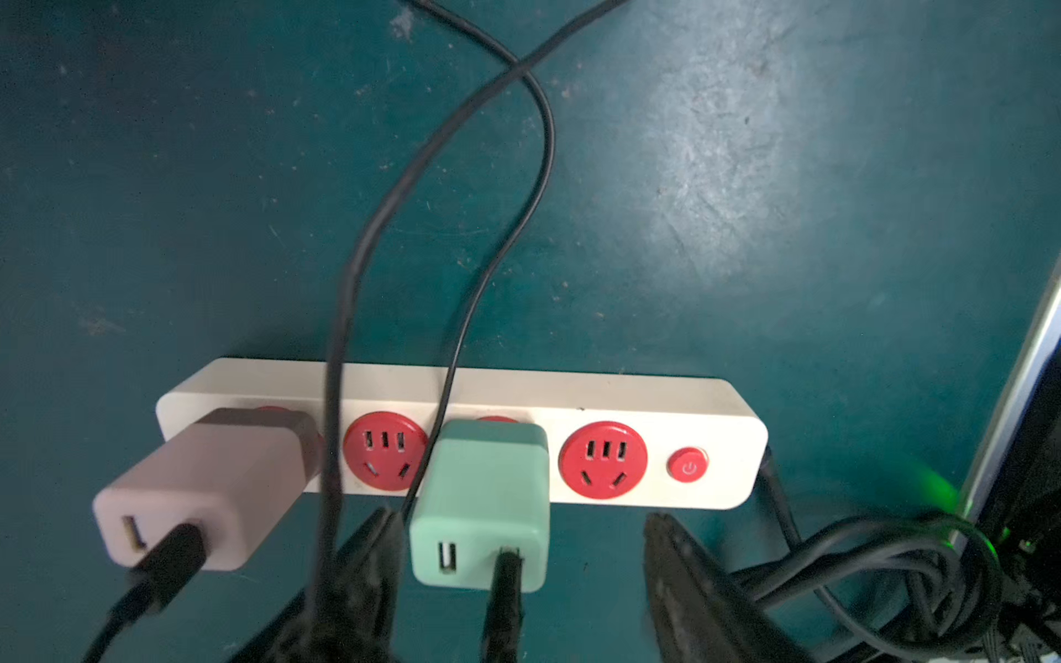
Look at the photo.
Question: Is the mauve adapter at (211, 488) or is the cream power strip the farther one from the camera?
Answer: cream power strip

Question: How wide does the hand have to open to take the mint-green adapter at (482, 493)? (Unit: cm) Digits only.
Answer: 3.8

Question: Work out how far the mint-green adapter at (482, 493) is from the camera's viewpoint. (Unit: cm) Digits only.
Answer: 10.8

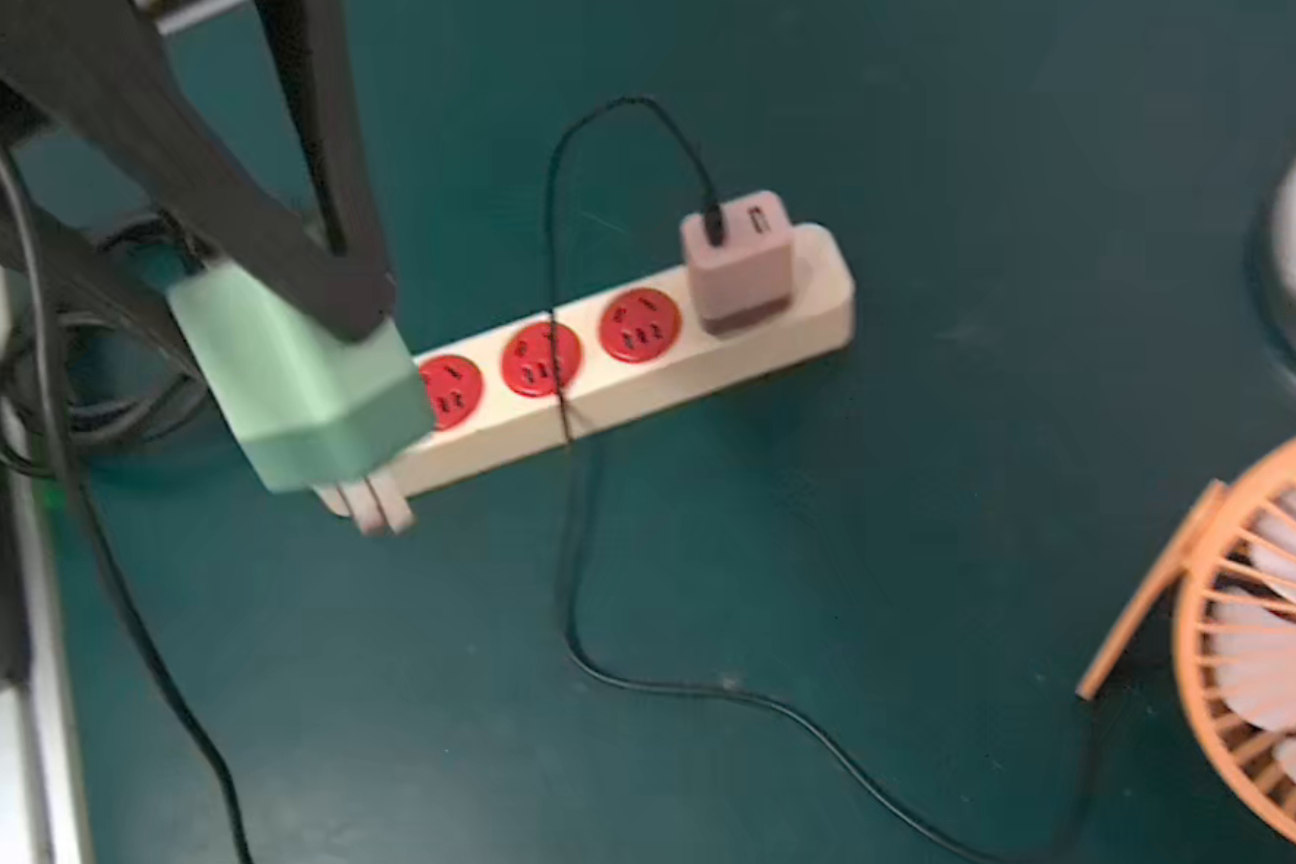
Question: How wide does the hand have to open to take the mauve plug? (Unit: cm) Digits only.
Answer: 4.4

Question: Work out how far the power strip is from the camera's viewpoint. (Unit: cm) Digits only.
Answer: 43.0

